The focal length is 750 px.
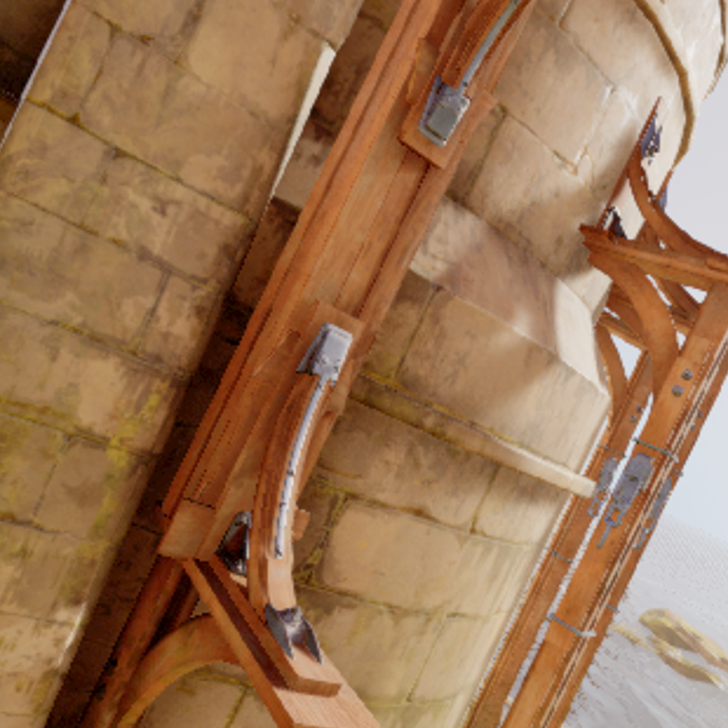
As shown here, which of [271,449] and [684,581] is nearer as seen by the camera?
[271,449]

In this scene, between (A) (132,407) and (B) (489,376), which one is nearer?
(A) (132,407)

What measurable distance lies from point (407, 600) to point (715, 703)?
26015 mm

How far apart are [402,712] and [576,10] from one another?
14.8 feet

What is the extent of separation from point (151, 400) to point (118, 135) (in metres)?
1.15

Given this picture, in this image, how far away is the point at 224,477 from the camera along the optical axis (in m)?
3.27

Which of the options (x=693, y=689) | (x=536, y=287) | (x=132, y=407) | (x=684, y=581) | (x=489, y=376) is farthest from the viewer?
(x=684, y=581)

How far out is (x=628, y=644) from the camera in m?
27.0

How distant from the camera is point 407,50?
3.45m

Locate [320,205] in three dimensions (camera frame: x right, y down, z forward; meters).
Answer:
(-0.20, -0.75, 3.60)

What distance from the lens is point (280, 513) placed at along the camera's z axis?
10.1 feet

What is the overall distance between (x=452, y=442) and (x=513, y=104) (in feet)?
6.78

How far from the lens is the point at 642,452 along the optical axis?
4.60 meters

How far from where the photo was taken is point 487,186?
455 centimetres

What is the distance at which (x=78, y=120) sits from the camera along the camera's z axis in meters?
3.14

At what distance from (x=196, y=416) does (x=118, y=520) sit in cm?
65

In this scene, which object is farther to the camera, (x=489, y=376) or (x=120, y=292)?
(x=489, y=376)

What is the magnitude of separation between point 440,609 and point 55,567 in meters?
2.38

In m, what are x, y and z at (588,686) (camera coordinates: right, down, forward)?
(6.84, 9.79, 22.35)

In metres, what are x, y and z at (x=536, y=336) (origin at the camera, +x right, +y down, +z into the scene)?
(1.06, -0.16, 4.54)

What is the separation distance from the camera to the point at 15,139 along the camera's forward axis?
3.07m

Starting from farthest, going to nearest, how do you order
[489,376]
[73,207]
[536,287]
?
[536,287] → [489,376] → [73,207]

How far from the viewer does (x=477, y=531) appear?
468cm
